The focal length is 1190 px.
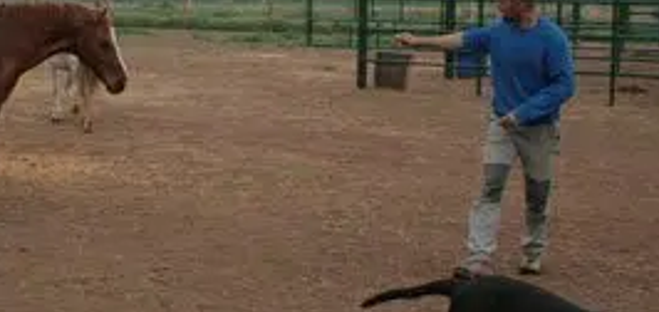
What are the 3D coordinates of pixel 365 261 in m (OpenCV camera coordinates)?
(0.21, 0.64, 7.28)

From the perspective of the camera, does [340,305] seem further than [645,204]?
No

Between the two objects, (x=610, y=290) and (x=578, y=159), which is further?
(x=578, y=159)

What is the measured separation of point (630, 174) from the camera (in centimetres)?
1096

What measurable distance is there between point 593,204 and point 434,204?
124 centimetres

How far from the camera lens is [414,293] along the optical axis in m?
4.47

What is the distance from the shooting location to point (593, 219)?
8.86m

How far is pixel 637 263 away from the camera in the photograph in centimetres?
749

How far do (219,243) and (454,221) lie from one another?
1841 millimetres

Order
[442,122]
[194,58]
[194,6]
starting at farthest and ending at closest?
[194,6]
[194,58]
[442,122]

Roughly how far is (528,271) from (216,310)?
1959mm

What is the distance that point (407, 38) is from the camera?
7.02 metres

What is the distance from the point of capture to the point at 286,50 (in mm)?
26552

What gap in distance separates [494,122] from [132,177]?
160 inches

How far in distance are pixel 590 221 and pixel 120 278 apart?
368 centimetres

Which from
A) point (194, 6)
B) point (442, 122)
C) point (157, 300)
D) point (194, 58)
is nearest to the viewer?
point (157, 300)

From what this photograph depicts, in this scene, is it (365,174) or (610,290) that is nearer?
(610,290)

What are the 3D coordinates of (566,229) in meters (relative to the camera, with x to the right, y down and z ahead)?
(1.61, 0.50, 8.46)

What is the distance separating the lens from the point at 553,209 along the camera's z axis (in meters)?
9.19

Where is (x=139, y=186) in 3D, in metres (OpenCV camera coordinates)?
(-1.54, 0.25, 9.60)

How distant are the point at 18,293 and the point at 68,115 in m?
7.98

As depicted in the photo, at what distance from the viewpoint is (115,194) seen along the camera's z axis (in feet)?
30.3
